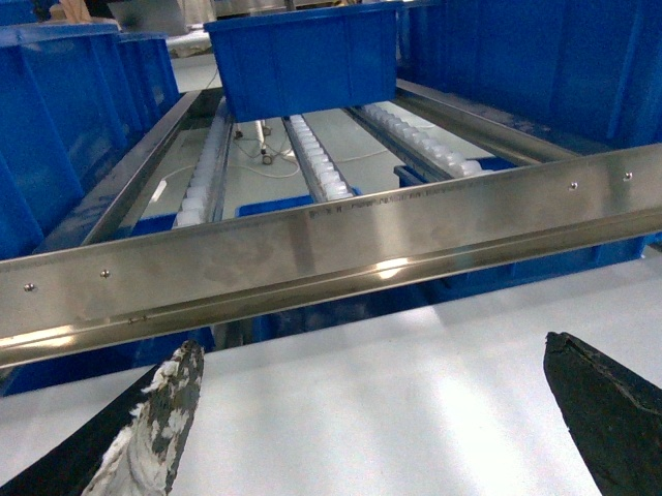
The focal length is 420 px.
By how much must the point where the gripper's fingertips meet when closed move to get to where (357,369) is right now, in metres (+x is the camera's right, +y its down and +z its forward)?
(0.008, 0.090, 0.313)

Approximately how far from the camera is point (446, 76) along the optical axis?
74.4 centimetres

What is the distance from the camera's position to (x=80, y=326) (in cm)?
34.0

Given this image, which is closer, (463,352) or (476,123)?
(463,352)

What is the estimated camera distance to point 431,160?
0.512 m

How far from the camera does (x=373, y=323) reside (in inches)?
18.00

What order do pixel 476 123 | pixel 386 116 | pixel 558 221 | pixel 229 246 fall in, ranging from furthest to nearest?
pixel 386 116
pixel 476 123
pixel 558 221
pixel 229 246

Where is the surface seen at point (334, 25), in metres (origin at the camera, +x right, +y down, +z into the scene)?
(-0.011, -0.394, 0.711)

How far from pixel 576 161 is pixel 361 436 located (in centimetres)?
30.3

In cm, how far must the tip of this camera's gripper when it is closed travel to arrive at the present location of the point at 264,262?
25.7

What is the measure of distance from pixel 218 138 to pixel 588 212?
56.2 centimetres

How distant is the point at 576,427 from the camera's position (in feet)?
0.299

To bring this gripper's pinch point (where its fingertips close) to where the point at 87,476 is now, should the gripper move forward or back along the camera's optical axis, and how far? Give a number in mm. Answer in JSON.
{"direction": "back", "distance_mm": 39}

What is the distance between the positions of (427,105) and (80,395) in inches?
24.47

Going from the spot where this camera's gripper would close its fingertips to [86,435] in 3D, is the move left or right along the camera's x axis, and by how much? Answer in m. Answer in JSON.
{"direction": "left", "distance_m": 0.050}

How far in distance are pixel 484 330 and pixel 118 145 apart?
518 mm

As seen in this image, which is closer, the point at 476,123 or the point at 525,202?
the point at 525,202

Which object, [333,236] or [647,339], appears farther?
[647,339]

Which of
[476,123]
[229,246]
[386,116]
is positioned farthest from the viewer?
[386,116]

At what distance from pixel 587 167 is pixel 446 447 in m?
0.272

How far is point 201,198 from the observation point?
1.472 feet

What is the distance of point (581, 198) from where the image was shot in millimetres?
384

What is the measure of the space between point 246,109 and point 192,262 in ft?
1.676

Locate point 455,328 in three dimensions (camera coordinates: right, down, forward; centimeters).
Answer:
(12.2, 7.7, 44.4)

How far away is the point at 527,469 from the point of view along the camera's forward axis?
0.328 meters

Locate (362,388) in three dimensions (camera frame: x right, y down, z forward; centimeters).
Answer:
(2.0, 12.5, 39.6)

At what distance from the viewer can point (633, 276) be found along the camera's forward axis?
1.601ft
